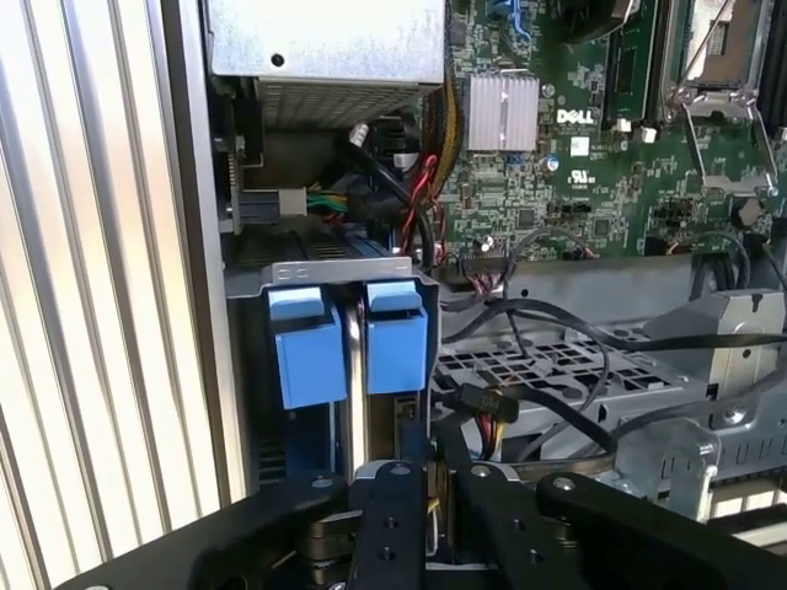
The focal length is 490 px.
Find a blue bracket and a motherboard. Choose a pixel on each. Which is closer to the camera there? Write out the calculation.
Blue bracket: at (397, 322), depth ≈ 16.2 cm
Motherboard: at (624, 187), depth ≈ 32.9 cm
Comparison: 16.2 < 32.9
Closer to the camera: blue bracket
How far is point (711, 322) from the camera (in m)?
0.275
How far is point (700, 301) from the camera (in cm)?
28.7
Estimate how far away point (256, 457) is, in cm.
25.4
